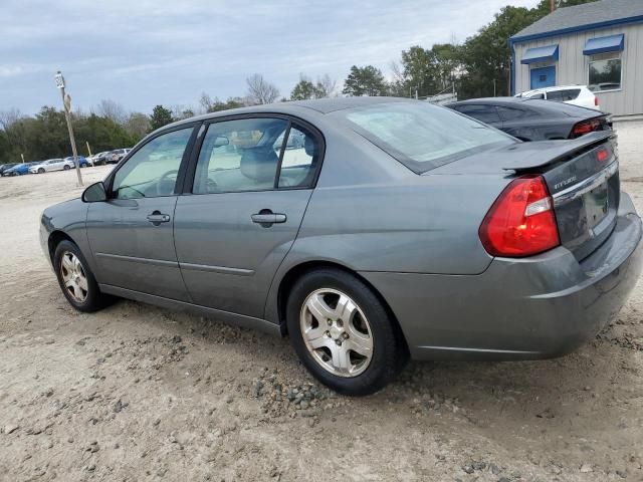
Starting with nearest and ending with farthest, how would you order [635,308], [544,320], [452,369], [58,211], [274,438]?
[544,320], [274,438], [452,369], [635,308], [58,211]

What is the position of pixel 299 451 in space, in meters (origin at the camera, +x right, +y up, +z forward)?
(-0.10, -0.98, 2.47)

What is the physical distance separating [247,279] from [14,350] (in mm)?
2182

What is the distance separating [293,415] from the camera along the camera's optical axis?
2771 mm

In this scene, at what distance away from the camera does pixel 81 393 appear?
127 inches

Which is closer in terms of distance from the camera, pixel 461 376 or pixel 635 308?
pixel 461 376

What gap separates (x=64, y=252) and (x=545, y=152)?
3.88 meters

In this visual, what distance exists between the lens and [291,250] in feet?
9.03

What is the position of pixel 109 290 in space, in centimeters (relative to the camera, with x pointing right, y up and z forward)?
(-169, -39, 422)

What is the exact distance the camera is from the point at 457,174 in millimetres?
2396

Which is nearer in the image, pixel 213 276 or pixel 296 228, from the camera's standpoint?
pixel 296 228

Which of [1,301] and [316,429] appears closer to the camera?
[316,429]

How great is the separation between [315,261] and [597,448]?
1498 mm

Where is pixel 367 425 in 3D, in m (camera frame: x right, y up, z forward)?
(0.23, -0.91, 2.62)

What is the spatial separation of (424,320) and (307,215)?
0.79 metres

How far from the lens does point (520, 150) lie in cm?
275

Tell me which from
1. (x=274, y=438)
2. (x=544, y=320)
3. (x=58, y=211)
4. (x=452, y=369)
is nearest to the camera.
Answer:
(x=544, y=320)

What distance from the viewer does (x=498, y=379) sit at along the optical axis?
9.52ft

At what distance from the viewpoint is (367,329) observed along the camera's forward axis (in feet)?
8.78

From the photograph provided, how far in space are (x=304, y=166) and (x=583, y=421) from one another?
1.84 meters

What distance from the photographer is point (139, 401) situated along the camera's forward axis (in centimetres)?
305

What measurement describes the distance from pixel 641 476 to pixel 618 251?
0.98 metres

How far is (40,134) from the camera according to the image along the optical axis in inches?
2399
